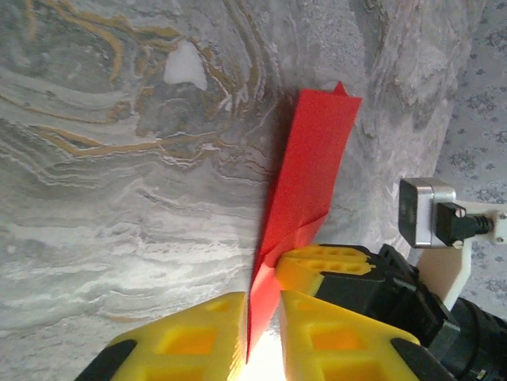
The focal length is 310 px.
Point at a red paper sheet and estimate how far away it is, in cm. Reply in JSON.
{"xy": [302, 194], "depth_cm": 22.1}
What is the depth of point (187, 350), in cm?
7.2
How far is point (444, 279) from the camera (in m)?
0.194
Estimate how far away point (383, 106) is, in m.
0.302
